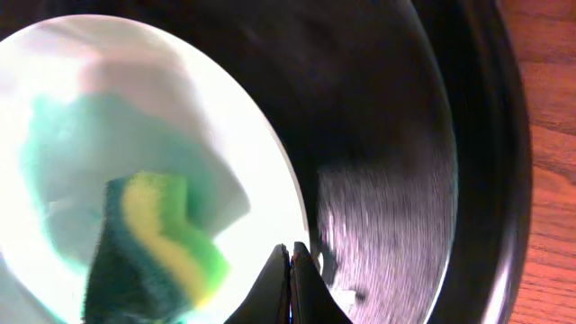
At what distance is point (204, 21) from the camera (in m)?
0.124

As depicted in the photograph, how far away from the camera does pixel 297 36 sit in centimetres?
11.9

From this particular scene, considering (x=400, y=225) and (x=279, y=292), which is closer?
(x=279, y=292)

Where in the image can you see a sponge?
(154, 243)

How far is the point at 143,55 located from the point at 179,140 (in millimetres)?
41

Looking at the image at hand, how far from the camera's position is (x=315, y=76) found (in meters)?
0.121

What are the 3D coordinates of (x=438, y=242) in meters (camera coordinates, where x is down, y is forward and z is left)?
(0.034, 0.122, -0.064)

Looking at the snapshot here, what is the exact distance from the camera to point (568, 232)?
0.373 ft

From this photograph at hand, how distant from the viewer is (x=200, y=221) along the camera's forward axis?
0.423ft

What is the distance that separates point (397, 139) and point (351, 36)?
0.046 meters

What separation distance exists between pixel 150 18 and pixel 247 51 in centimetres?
4.8

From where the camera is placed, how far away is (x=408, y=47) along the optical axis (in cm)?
11.4

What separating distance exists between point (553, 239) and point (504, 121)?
5.3 cm

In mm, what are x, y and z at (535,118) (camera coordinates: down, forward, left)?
(-16, 110, -95)

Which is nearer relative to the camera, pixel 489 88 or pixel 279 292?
pixel 279 292

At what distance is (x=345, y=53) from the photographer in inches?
4.65

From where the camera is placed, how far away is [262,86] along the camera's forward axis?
0.124m
